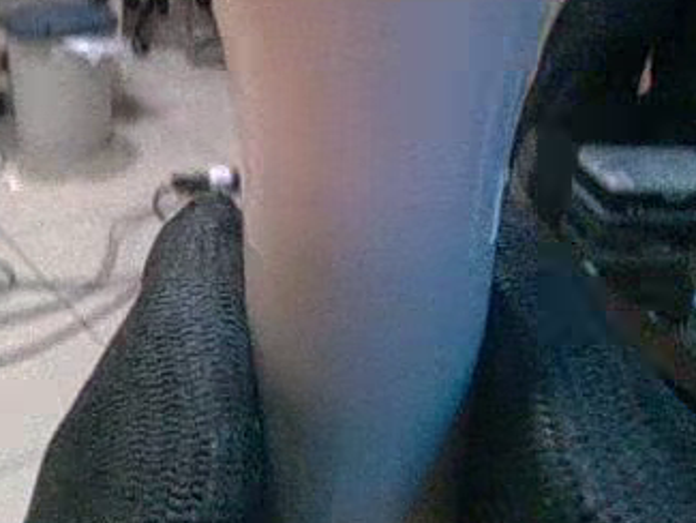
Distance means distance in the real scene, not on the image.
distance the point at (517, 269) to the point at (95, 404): 3.7 cm
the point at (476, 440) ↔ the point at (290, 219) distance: 2.7 cm
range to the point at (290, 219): 6.2 cm
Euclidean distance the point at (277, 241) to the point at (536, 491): 2.6 cm
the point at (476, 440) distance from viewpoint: 7.5 cm
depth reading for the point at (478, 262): 6.6 cm
